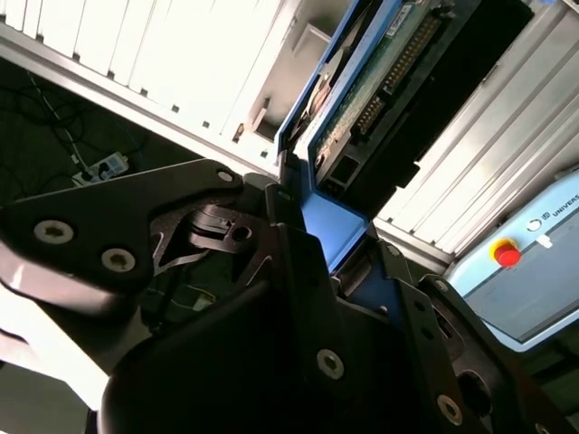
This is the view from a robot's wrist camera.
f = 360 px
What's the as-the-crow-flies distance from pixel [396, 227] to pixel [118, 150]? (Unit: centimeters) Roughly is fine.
approximately 118 cm
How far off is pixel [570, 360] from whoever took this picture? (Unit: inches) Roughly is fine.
approximately 73 in
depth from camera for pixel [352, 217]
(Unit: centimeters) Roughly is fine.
approximately 13 cm
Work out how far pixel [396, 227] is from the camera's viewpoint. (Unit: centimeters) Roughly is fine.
approximately 51 cm
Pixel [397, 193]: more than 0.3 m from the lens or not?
yes
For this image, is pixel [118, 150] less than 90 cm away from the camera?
no
